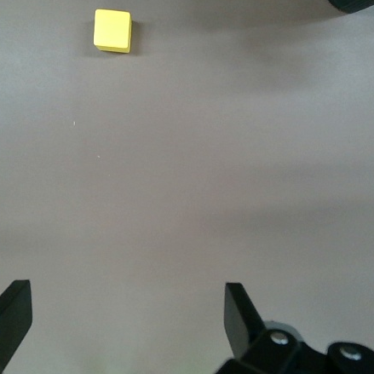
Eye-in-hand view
The block at (113, 30): how do the jaws need to move on all three axes to get there in centimetres? Format: JSON Positive means left and up and forward.
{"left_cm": 4.4, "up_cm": 22.5, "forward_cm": 33.7}
